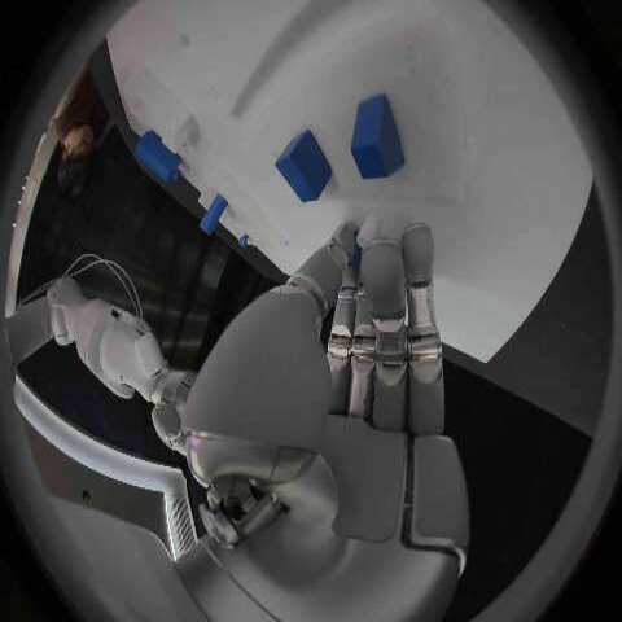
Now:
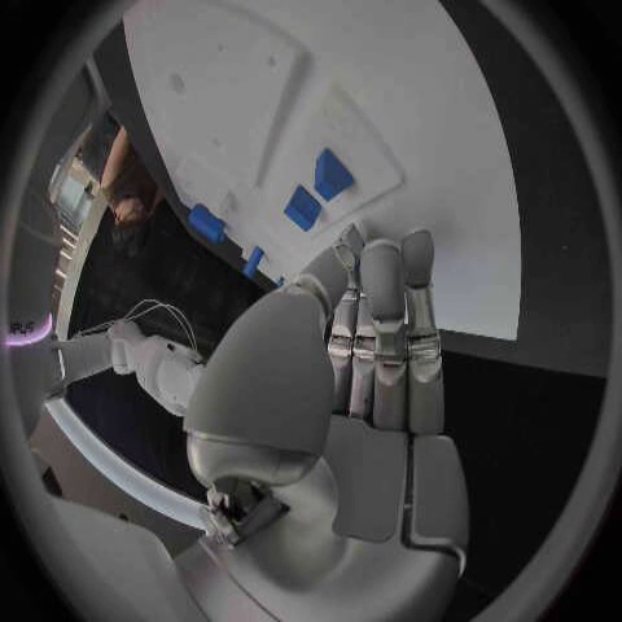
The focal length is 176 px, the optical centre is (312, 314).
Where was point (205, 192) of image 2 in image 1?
[158, 115]
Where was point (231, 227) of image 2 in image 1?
[188, 164]
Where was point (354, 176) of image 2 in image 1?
[406, 158]
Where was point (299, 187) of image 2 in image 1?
[308, 135]
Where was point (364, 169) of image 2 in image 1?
[427, 156]
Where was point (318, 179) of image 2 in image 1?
[360, 138]
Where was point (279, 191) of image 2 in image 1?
[268, 129]
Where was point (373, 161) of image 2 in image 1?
[446, 155]
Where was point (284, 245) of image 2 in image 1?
[255, 201]
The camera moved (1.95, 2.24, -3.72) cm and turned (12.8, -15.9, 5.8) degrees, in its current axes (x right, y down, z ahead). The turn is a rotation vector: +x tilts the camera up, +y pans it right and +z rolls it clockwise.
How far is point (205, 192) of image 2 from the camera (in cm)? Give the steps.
Same point in image 1: (158, 115)
Lens distortion: too large to triangulate
Depth by eye: about 19.3 cm
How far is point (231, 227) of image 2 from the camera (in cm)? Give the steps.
Same point in image 1: (188, 164)
Lens distortion: too large to triangulate
Depth by eye: about 26.4 cm
